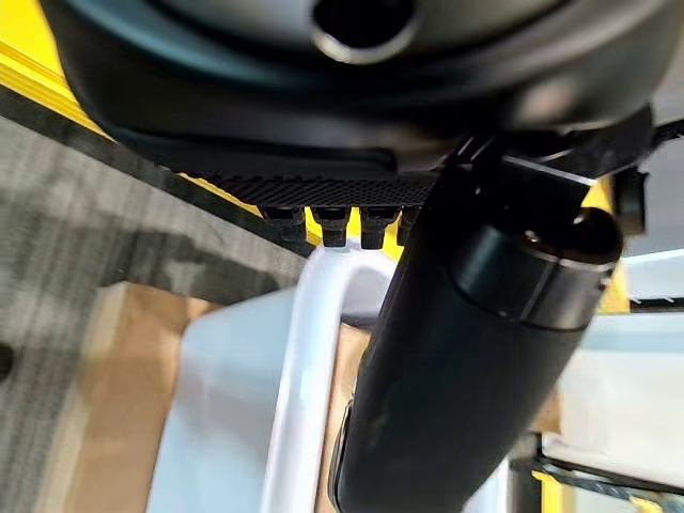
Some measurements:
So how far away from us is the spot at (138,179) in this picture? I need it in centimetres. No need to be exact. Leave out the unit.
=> 57
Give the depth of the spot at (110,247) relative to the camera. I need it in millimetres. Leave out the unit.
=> 535
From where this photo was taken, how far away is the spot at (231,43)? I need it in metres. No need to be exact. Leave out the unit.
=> 0.04
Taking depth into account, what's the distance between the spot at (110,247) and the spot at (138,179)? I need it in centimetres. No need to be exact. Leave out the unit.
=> 13
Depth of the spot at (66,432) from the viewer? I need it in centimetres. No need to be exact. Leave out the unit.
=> 42
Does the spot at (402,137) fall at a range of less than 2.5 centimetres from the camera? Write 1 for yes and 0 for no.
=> 0
